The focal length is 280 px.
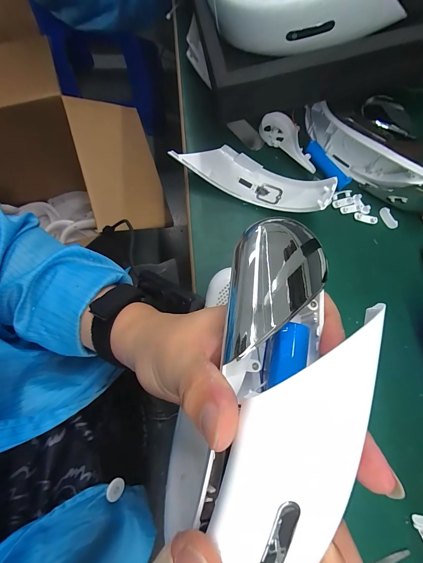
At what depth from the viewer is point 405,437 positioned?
11.90 inches

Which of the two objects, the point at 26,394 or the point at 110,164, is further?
the point at 110,164

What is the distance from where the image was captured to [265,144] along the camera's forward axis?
0.359 m

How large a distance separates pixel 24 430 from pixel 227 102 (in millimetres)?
330

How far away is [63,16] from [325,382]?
50.02 inches

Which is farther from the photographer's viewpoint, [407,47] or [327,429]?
[407,47]

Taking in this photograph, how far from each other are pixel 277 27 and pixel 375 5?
0.090 metres

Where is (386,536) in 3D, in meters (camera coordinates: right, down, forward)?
(0.173, 0.253, 0.282)

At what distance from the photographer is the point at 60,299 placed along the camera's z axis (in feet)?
0.744

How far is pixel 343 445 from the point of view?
11.3 centimetres

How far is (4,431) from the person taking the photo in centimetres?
19.8

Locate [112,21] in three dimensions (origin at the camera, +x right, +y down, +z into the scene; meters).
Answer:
(-0.388, -1.011, 1.076)

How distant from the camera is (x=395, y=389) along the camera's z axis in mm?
311

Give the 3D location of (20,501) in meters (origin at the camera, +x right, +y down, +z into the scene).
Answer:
(-0.156, 0.179, 0.224)

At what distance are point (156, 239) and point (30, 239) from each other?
0.465 metres

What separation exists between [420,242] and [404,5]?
0.774ft

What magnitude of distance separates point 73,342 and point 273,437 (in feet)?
0.634

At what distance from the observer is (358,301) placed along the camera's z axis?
0.321 meters

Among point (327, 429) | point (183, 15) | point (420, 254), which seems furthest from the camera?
point (183, 15)

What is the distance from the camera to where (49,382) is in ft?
0.869

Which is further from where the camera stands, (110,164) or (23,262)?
(110,164)

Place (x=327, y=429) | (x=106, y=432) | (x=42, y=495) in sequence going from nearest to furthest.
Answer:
1. (x=327, y=429)
2. (x=42, y=495)
3. (x=106, y=432)

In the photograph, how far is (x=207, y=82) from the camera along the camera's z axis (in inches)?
14.67
